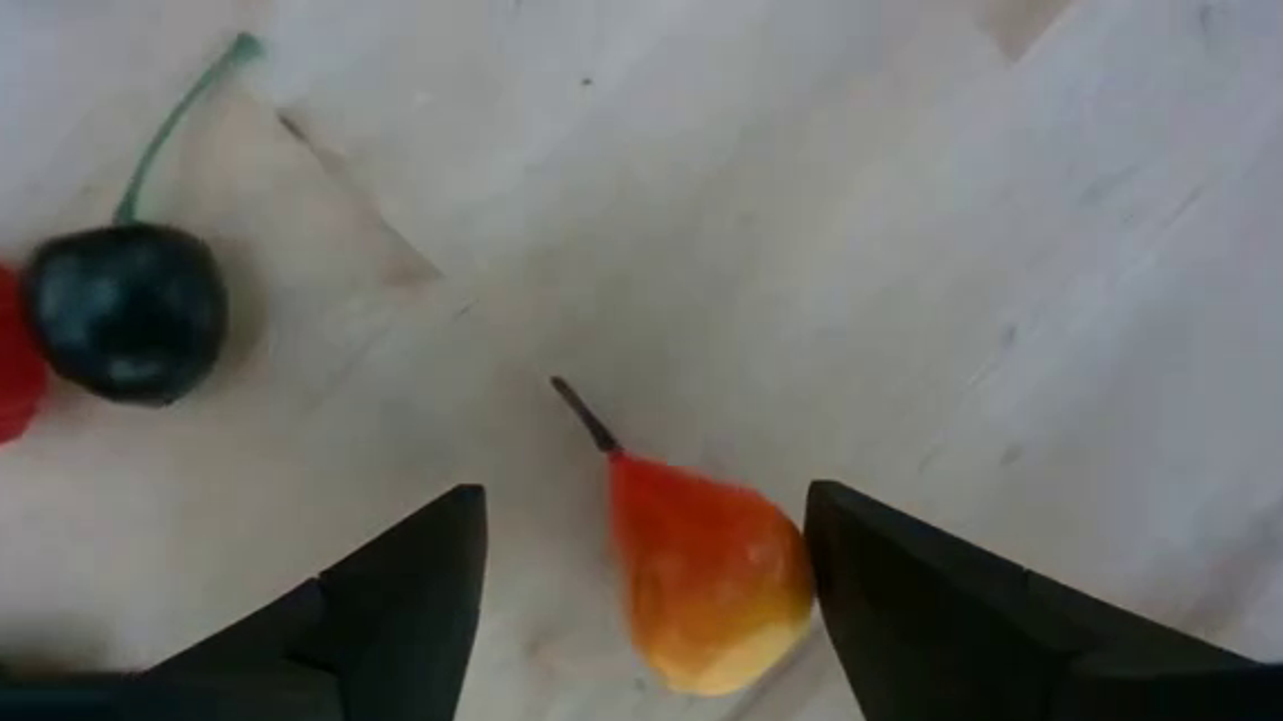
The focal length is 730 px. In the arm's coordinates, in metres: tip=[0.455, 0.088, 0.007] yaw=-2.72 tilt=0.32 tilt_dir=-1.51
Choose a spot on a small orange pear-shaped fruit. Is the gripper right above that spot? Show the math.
Small orange pear-shaped fruit: at (713, 558)
Going straight down, the gripper lands at: (661, 524)
Error right in the image ~ 0.005 m
Error up in the image ~ -0.001 m
Image right, in the arm's axes = (cos(yaw), sin(yaw)) = (cos(-2.72), sin(-2.72)) = (-0.912, -0.409)
Image up, in the arm's axes = (-sin(yaw), cos(yaw)) = (0.409, -0.912)
Move = error right * image right + error up * image up = 0.005 * (-0.912, -0.409) + (-0.001) * (0.409, -0.912) = (-0.005, -0.001) m
Target = tip + move = (0.455, 0.088) + (-0.005, -0.001) = (0.450, 0.087) m
Distance to move = sqrt((-0.005)**2 + (-0.001)**2) = 0.005 m
Lined up (within 0.02 m)? 0.005 < 0.02, so yes
